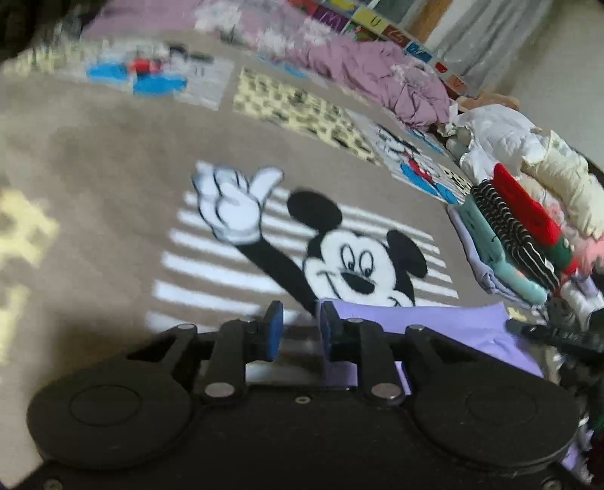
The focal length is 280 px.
how far away is point <406, 47> from the camera in this shot
Answer in a sentence.
It's roughly 47.3 in from the lens.

Give the depth of point <181, 37> relative to the camera. Tell me briefly.
24.2 in, roughly.

Tell me how far it is between point <502, 172> and point <504, 136>. Tell me briefly.
Best guess: 27.2 in.

Need the farther of point <203, 266> and point <391, 18> from the camera. Answer in a sentence.
That's point <391, 18>.

Please determine whether point <504, 136> is closer to the camera than point <502, 172>. Yes or no?
No.

How far is point <253, 316> from where the picture was taken? Tell me briefly.
Roughly 6.7 in from the viewpoint.

what is distance between point <181, 37> and point <253, 316>
Tell me briefly.
Straight line: 34.1 in.

